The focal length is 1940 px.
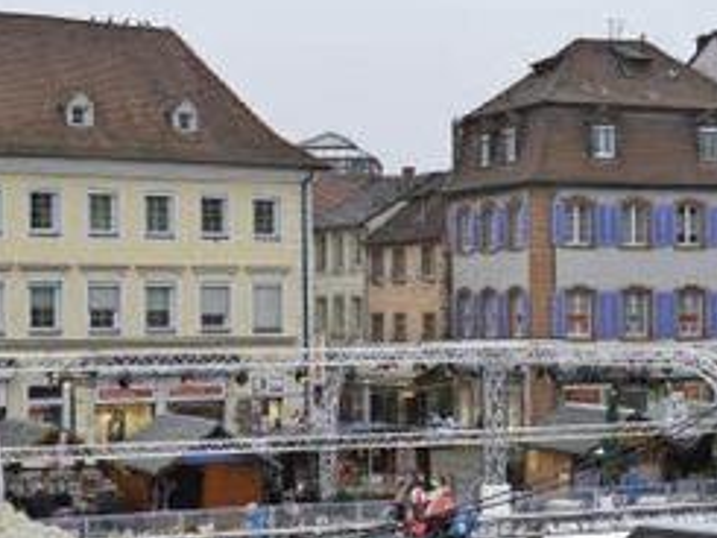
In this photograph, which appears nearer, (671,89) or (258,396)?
(258,396)

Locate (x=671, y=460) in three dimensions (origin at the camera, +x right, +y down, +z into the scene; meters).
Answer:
(7.01, 4.29, 43.03)

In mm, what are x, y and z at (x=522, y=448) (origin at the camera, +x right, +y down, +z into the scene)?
(3670, 4041, 43383)

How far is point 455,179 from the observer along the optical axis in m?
62.3

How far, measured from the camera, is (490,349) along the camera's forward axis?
32.6 m

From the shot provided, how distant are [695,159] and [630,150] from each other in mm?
2238

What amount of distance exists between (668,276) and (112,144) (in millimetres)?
17108

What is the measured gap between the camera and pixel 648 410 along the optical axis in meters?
44.8

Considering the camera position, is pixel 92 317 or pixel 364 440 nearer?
pixel 364 440

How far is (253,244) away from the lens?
53968 mm

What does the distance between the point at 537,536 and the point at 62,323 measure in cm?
2449

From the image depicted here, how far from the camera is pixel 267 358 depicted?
29.9 m

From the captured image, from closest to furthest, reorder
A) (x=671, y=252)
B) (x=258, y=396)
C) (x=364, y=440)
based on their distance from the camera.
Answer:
(x=364, y=440)
(x=258, y=396)
(x=671, y=252)

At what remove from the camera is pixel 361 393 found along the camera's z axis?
65885 mm

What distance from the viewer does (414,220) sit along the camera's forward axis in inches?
2770

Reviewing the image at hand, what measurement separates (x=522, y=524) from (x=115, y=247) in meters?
23.8

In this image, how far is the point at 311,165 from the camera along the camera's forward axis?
54.1 m

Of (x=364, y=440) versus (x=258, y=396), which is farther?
(x=258, y=396)

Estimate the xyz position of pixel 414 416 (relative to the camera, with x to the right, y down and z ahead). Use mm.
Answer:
(1653, 4410, 57946)

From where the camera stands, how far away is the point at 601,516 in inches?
1270

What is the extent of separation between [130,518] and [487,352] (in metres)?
6.76

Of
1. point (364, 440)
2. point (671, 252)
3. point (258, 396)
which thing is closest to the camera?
point (364, 440)

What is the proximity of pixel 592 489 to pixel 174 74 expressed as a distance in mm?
24993
